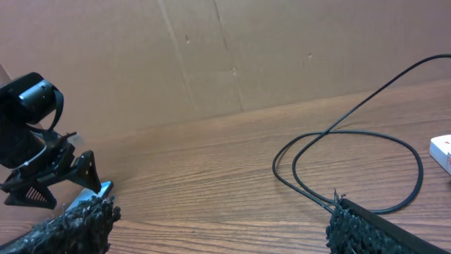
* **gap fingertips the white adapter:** 351 millimeters
